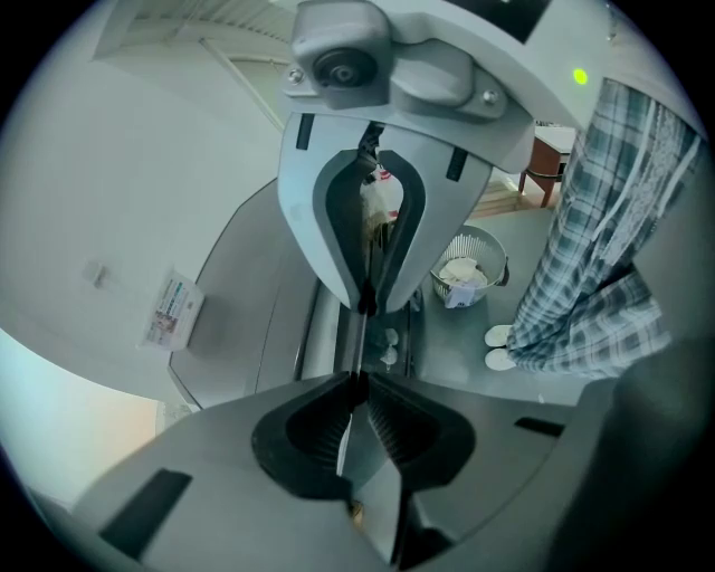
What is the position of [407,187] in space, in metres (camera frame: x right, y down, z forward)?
(0.033, -0.065, 0.095)

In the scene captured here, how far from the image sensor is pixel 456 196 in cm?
8.2

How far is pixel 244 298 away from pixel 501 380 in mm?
977

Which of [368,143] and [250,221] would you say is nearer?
[368,143]

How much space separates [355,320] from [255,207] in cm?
46.9

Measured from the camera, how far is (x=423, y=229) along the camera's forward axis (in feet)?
0.32

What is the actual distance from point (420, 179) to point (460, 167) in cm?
2.4

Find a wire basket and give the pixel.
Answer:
(468, 268)

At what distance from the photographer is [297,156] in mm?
84

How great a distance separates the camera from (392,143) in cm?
7.3

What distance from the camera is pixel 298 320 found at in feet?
0.45

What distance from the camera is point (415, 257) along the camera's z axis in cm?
10.6

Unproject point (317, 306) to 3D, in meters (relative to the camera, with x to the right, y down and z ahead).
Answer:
(-0.032, 0.015, 0.141)

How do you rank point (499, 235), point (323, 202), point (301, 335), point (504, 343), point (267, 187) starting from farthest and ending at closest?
point (499, 235)
point (504, 343)
point (267, 187)
point (301, 335)
point (323, 202)

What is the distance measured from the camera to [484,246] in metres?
0.67

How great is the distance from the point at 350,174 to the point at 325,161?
2.1 cm

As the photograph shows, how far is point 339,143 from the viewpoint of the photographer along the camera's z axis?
0.08 meters

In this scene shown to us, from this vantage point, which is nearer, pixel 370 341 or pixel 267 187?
pixel 370 341
